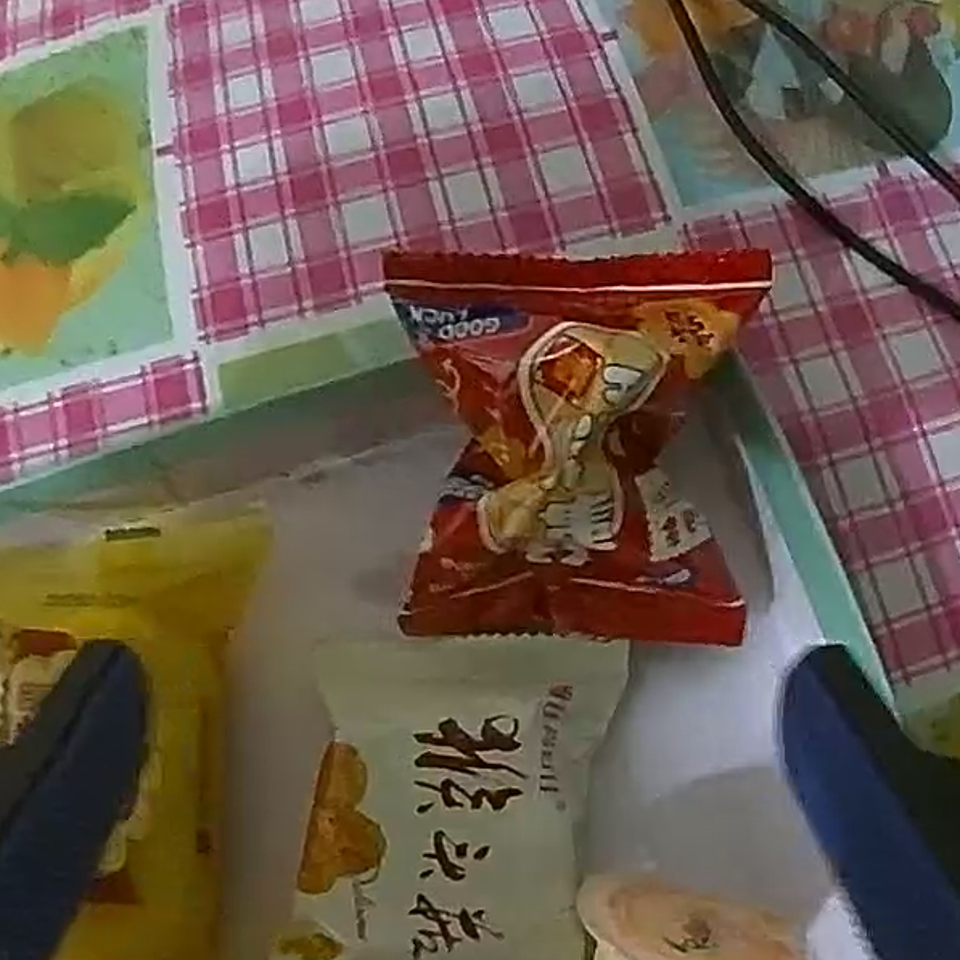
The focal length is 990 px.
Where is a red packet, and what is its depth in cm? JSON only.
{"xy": [566, 364], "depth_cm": 17.4}
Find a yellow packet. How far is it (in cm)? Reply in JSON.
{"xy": [164, 589], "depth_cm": 18.5}
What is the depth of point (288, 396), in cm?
20.5
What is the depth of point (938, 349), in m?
0.223
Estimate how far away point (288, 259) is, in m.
0.246
